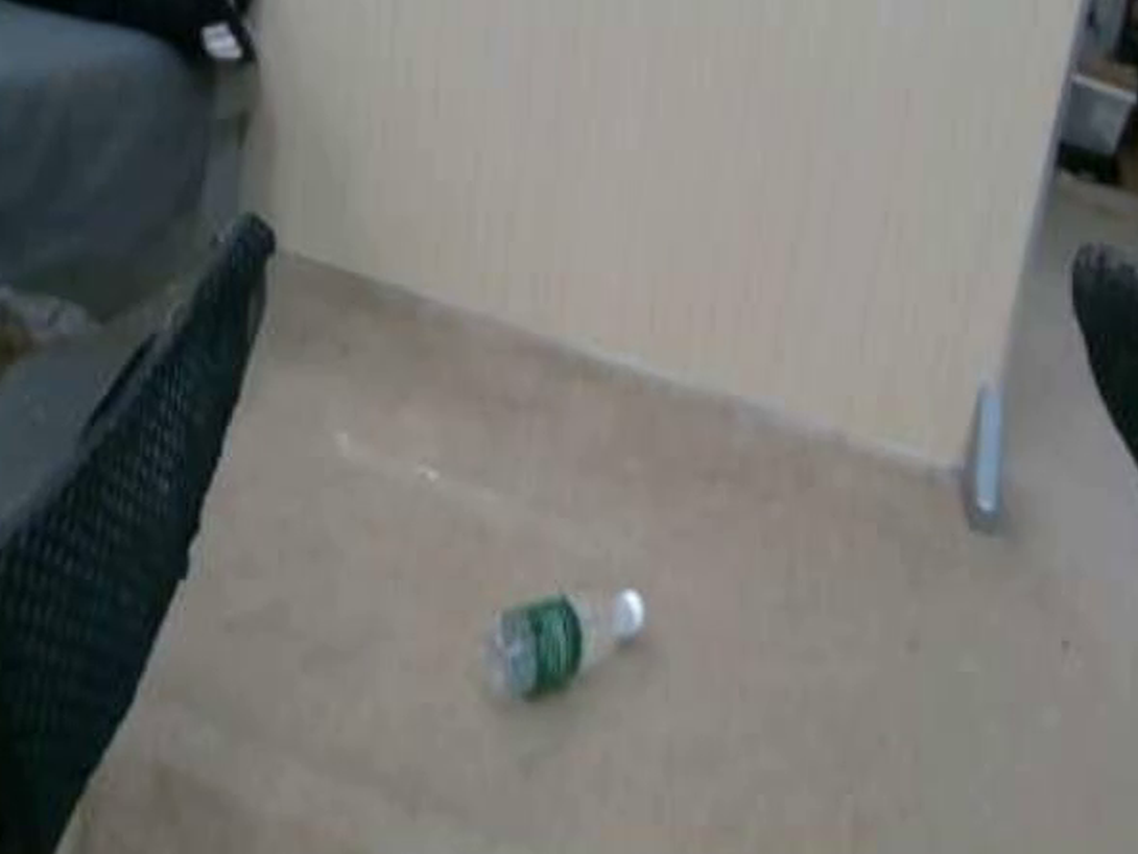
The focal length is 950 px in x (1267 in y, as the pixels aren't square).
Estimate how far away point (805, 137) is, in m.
1.32
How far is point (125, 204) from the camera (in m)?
1.17
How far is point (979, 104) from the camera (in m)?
1.27
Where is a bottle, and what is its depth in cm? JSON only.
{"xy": [540, 645], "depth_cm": 80.9}
